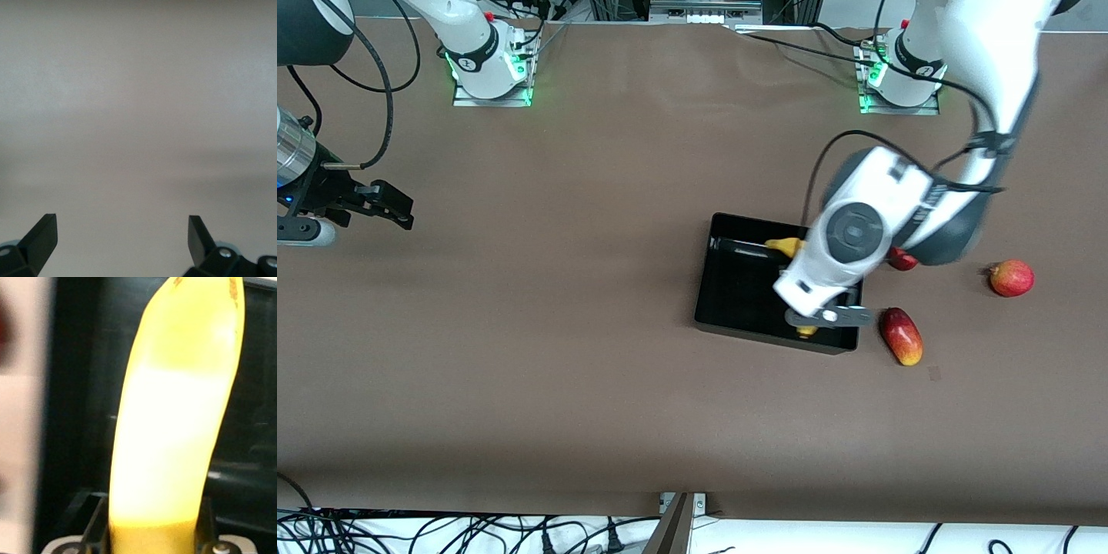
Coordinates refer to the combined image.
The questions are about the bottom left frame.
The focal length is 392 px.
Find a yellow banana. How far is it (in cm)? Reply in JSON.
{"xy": [178, 407], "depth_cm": 11.9}
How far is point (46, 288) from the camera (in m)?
0.229
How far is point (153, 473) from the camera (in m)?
0.125
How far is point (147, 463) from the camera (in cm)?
12.4
